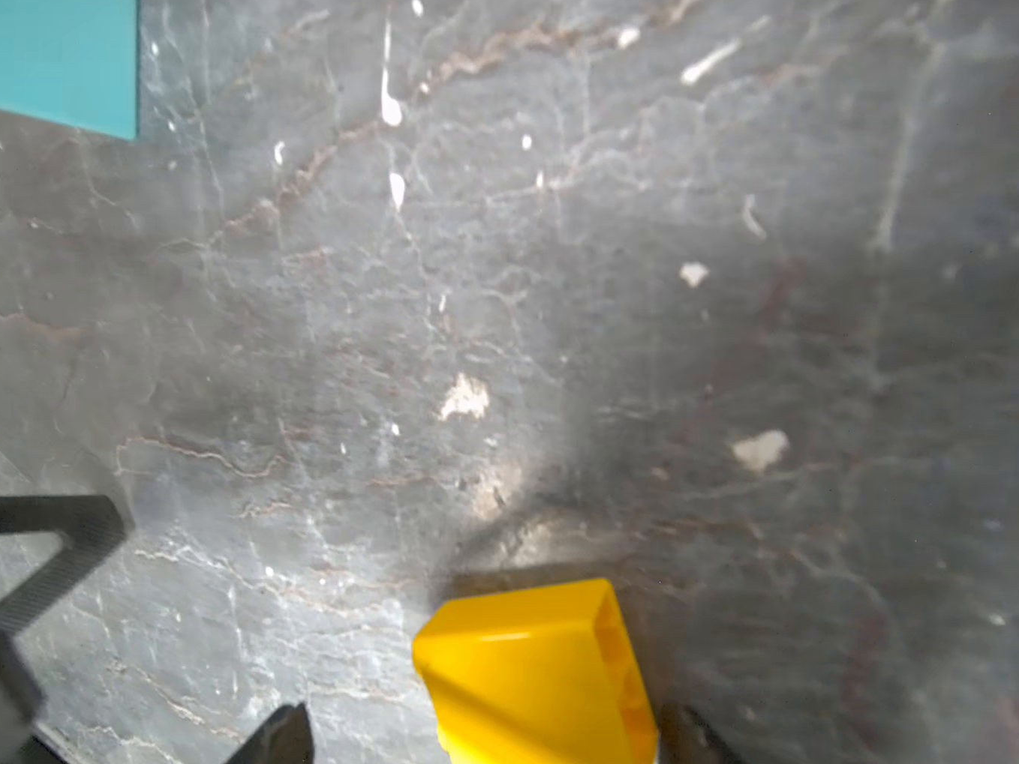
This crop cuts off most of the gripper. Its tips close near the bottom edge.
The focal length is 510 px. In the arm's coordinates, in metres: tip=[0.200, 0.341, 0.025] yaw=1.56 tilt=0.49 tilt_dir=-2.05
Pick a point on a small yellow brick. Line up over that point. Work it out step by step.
Small yellow brick: pixel (535, 693)
Going straight down, the gripper lands at: (494, 728)
Gap right in the image ~ 0.008 m
Gap up in the image ~ 0.010 m
Image right, in the arm's axes = (cos(yaw), sin(yaw)) = (cos(1.56), sin(1.56)) = (0.011, 1.000)
Image up, in the arm's axes = (-sin(yaw), cos(yaw)) = (-1.000, 0.011)
Move = gap right * image right + gap up * image up = 0.008 * (0.011, 1.000) + 0.010 * (-1.000, 0.011) = (-0.010, 0.008) m
New position = tip + move = (0.200, 0.341) + (-0.010, 0.008) = (0.190, 0.349) m
Length of the move = sqrt((-0.010)**2 + 0.008**2) = 0.013 m
Already lined up (within 0.02 m)? 0.013 < 0.02, so yes
